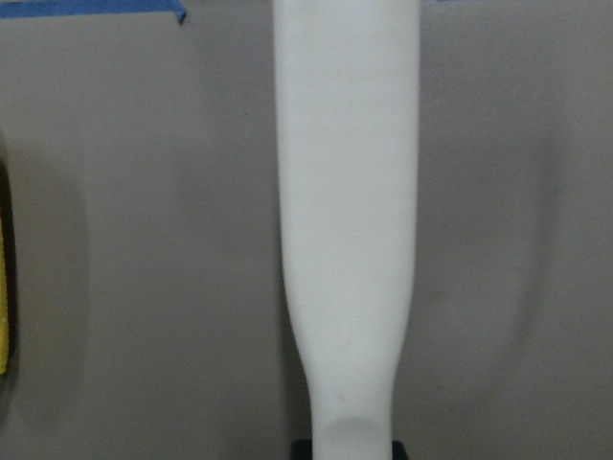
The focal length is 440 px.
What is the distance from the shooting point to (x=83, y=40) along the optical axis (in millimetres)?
272

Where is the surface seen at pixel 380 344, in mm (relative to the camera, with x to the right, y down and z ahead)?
(18, 29, 110)

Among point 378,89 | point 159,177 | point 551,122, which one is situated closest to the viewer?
point 378,89

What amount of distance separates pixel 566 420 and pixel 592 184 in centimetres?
14.0

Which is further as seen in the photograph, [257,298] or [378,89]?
[257,298]

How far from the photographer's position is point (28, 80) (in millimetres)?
279

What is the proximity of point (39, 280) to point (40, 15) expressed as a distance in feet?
0.551

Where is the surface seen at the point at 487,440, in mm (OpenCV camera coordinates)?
(110, 130, 271)

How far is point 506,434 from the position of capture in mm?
269

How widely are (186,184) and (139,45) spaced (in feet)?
0.289

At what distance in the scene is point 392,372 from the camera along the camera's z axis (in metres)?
0.115

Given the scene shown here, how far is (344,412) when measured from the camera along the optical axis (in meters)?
0.113

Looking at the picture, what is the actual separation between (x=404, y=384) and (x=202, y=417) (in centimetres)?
13.3

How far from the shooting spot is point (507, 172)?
253 millimetres

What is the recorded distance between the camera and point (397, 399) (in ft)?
0.899

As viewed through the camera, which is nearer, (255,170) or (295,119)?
(295,119)

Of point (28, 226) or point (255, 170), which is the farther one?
point (28, 226)

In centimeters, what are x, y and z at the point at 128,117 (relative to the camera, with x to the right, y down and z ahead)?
(-11.1, -6.9, 27.4)

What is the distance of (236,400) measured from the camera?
286 mm

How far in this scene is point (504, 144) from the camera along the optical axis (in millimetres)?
251

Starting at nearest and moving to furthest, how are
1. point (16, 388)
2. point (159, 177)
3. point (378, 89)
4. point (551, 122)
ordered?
point (378, 89) → point (551, 122) → point (159, 177) → point (16, 388)

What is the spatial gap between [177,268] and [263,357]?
0.079m

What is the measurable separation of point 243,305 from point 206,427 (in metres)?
0.087
